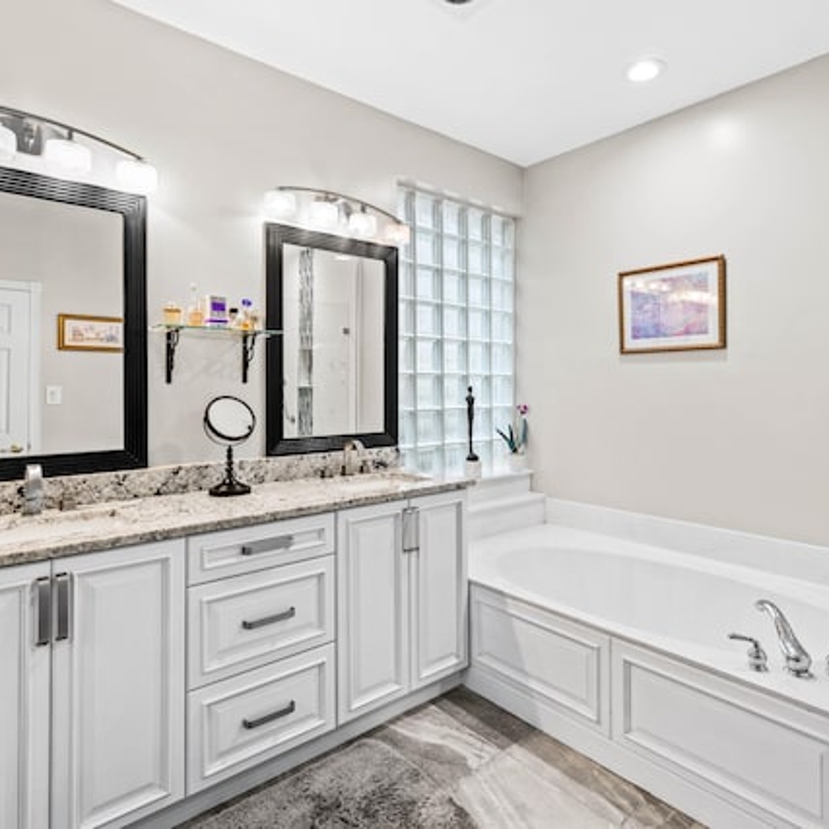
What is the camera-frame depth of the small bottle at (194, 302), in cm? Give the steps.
Edges: (194, 282), (194, 327)
True span across the view ≈ 17.3 cm
Apparent span = 327 − 282 = 45 px
Focal length ≈ 570 px
Depth = focal length × true span / apparent span = 570 × 17.3 / 45 = 219.1 cm
